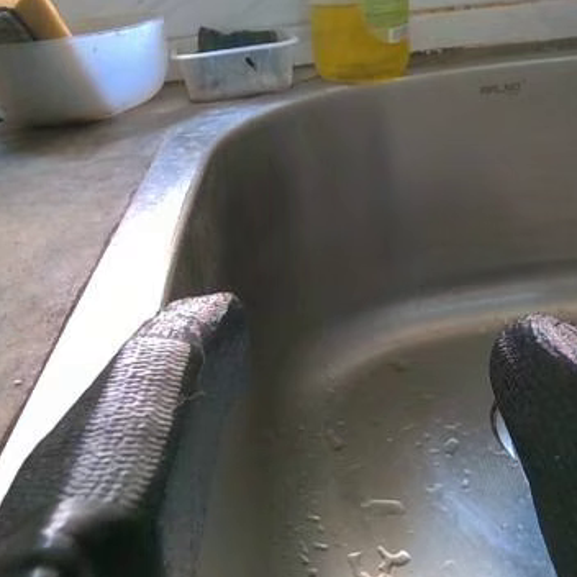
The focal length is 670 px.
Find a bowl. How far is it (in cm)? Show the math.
Position in the image: (86, 77)
Edges: (60, 38), (72, 121)
Size in the image = √((72 − 60)² + (121 − 38)²) = 84 px
Real size ≈ 5.2 cm
Depth = focal length × real size ÷ size in the image = 670 × 5.2 ÷ 84 = 41.5 cm
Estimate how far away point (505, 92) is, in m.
0.492
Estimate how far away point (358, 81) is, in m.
0.476
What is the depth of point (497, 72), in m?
0.488
